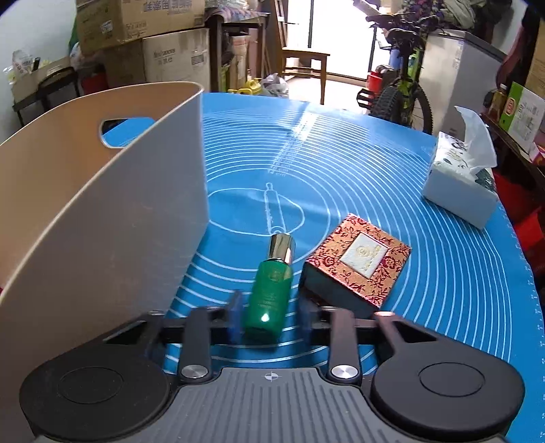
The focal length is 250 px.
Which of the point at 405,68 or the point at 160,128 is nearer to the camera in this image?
the point at 160,128

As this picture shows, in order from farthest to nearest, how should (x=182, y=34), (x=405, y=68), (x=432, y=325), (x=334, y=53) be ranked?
(x=334, y=53), (x=182, y=34), (x=405, y=68), (x=432, y=325)

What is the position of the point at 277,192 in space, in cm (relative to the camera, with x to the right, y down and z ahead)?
(0.5, -4.6, 24.6)

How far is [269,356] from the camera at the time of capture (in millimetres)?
142

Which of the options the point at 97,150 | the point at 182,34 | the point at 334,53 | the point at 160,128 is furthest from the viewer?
the point at 334,53

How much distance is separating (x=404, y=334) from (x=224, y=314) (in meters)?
0.068

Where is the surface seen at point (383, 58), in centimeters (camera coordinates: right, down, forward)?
(123.8, -201.1, 210.2)

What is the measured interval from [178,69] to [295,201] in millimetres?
890

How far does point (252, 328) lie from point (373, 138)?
1.125 feet

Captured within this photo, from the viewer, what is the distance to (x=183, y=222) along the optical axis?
150mm

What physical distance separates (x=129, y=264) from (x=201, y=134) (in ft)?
0.288

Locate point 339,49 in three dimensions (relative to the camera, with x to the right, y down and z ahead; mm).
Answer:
(764, -2145, 2206)

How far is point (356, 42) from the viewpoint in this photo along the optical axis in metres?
2.084

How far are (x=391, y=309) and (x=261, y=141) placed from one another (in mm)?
257

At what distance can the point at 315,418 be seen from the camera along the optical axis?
42 mm

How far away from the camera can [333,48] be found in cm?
221.5

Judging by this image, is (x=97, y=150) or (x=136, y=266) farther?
(x=97, y=150)

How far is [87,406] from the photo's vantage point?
3.6 cm

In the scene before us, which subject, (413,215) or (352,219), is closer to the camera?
(352,219)

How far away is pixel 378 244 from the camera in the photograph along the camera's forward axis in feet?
0.514

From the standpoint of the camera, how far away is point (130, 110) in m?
0.169

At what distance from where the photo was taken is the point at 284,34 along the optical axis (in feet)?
4.760

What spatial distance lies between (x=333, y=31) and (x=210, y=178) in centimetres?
295.7
